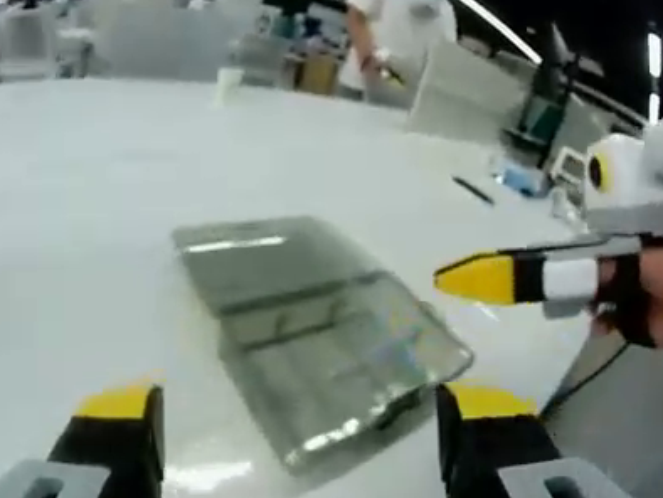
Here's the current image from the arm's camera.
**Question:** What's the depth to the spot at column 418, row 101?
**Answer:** The spot at column 418, row 101 has a depth from the camera of 112.2 cm.

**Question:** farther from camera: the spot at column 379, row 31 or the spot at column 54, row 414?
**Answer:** When the spot at column 379, row 31 and the spot at column 54, row 414 are compared by camera distance, the farther is the spot at column 379, row 31.

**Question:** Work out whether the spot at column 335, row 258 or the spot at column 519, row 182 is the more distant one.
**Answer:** Depth comparison of the spot at column 335, row 258 and the spot at column 519, row 182: the farther is the spot at column 519, row 182.

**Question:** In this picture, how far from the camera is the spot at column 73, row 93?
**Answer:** The range from the camera to the spot at column 73, row 93 is 66.3 cm.

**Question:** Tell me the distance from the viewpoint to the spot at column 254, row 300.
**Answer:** The camera depth at the spot at column 254, row 300 is 24.9 cm.

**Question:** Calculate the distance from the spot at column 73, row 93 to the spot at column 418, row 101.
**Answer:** distance from the spot at column 73, row 93 to the spot at column 418, row 101 is roughly 105.6 cm

